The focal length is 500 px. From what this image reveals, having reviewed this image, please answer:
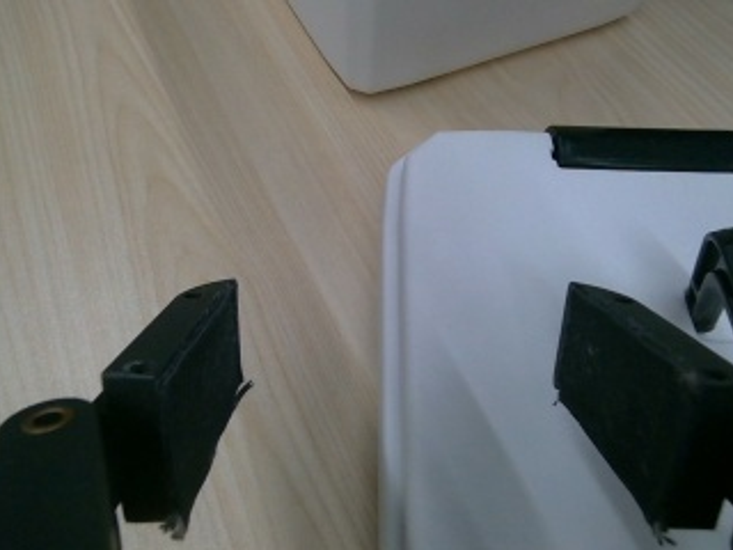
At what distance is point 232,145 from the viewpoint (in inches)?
7.99

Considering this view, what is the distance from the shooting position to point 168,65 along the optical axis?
222mm

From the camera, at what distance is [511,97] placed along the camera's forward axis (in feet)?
0.728

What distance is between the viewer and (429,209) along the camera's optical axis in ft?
0.521

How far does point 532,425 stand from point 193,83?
7.62 inches

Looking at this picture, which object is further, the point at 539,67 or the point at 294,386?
the point at 539,67

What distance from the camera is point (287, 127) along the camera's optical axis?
0.683ft

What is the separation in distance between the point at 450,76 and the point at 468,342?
0.455ft

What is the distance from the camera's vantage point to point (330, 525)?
141 mm

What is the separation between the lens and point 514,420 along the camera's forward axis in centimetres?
13.0

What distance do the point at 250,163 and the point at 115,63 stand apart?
8.8 cm

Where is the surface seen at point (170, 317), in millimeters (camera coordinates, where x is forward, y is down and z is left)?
(81, 7, 32)

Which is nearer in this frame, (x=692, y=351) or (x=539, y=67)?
(x=692, y=351)

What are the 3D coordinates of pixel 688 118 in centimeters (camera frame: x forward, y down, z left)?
(22.1, -6.9, -14.1)

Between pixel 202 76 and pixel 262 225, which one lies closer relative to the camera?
pixel 262 225

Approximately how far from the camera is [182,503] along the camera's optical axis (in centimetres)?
7.2

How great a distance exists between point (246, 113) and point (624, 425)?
185 mm

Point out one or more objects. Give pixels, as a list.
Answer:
- white lid [553, 344]
